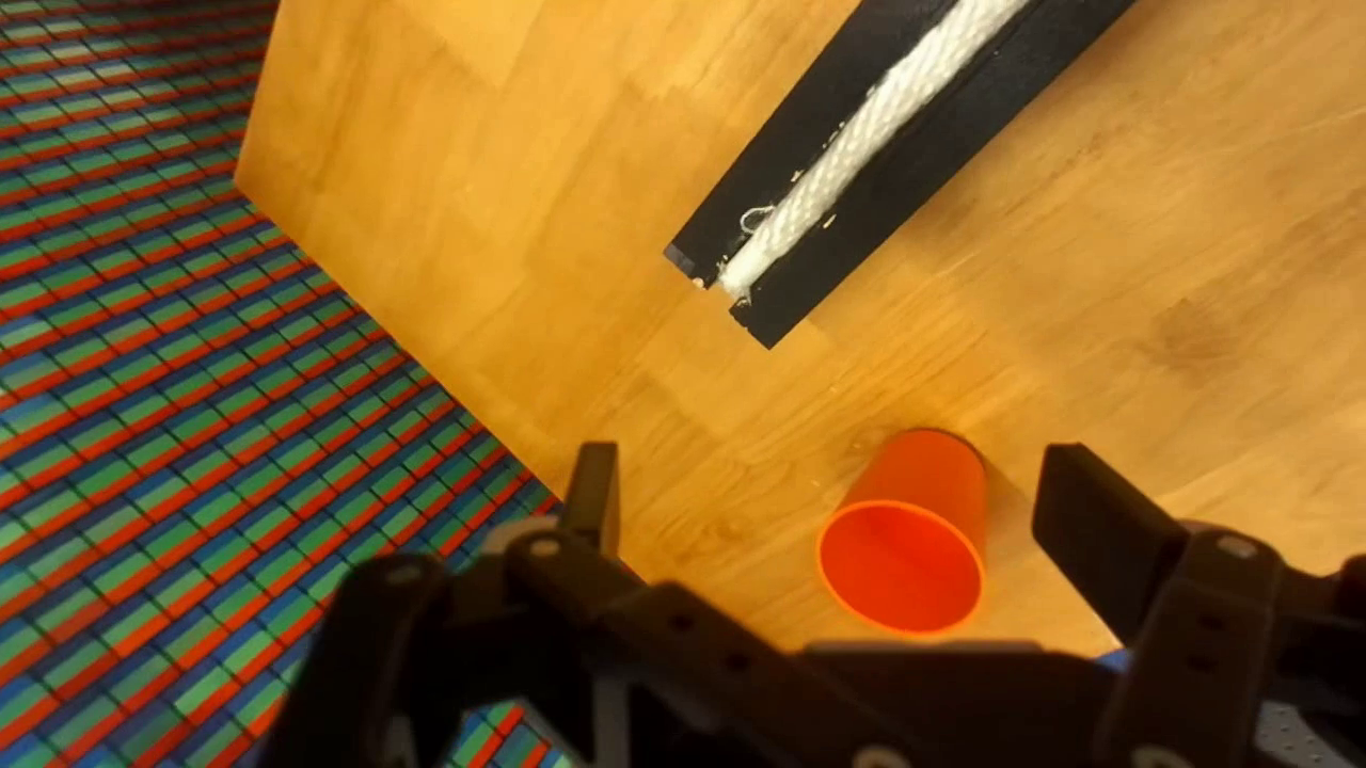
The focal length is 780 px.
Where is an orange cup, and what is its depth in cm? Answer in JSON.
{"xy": [903, 537], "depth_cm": 41.0}
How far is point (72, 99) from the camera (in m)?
0.899
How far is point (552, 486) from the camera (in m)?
0.581
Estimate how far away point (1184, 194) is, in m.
0.317
